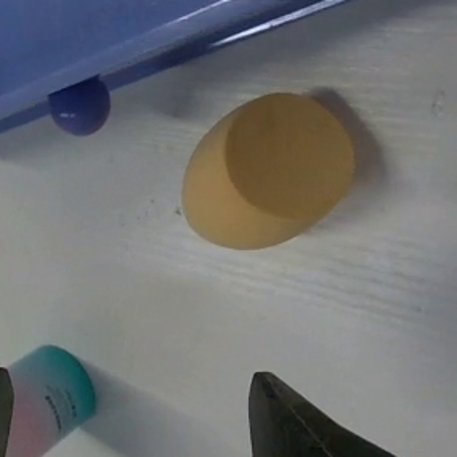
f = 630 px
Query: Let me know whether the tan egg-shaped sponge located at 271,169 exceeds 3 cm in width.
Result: Yes.
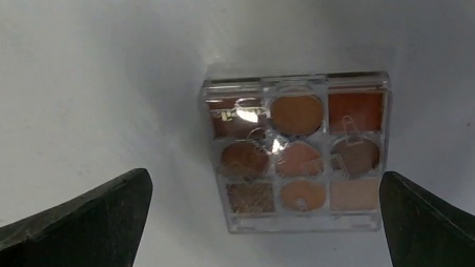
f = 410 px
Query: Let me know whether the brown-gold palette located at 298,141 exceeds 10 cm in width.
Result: No.
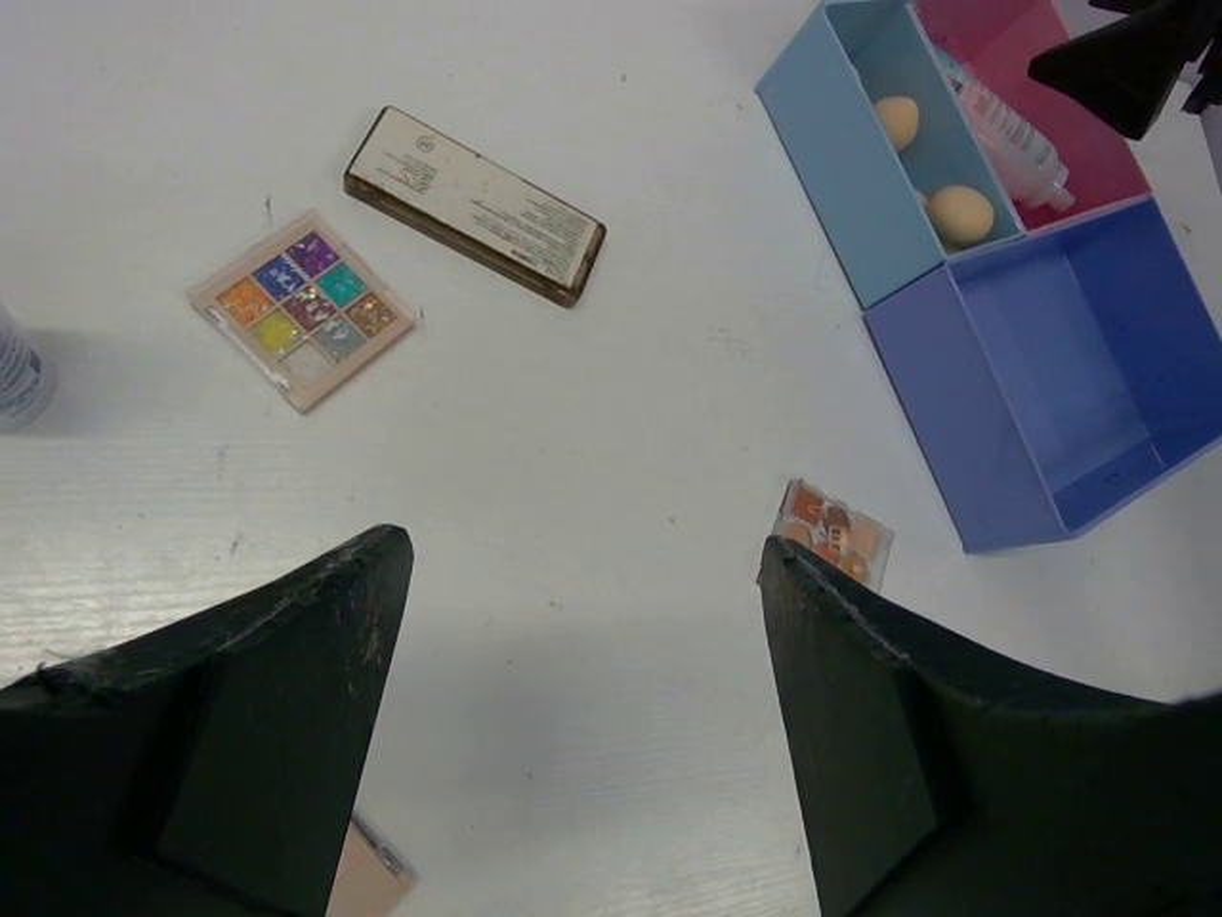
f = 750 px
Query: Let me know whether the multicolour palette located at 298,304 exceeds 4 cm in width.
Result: Yes.
